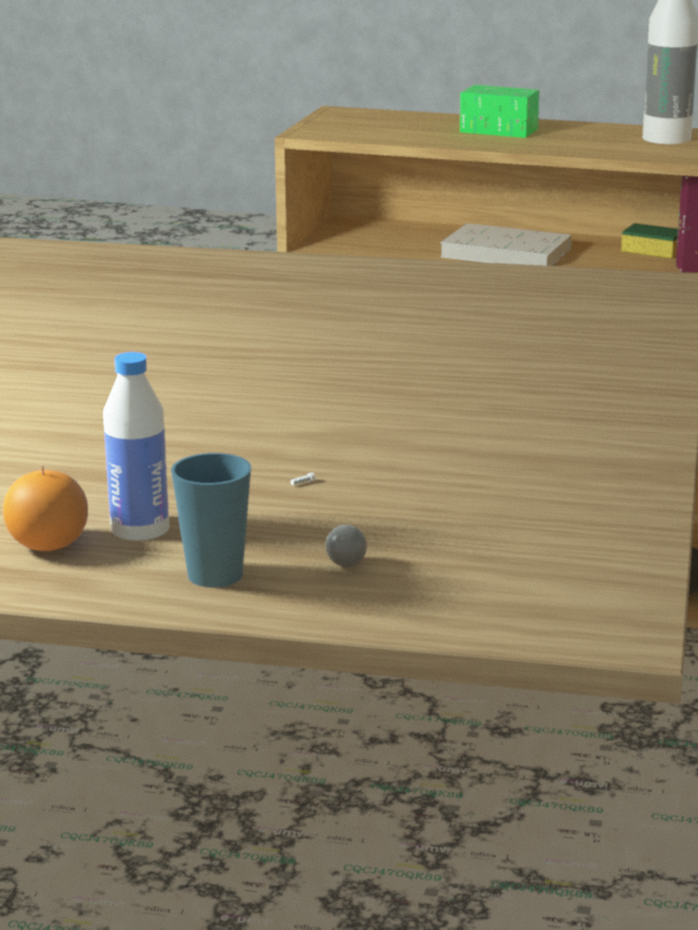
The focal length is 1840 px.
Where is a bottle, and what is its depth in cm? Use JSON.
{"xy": [135, 453], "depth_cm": 176.8}
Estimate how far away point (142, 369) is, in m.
1.75
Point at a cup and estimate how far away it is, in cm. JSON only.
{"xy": [213, 516], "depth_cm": 167.2}
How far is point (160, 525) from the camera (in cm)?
181.0
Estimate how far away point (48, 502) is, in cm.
174.1
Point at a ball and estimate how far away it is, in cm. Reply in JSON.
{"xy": [346, 546], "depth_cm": 172.4}
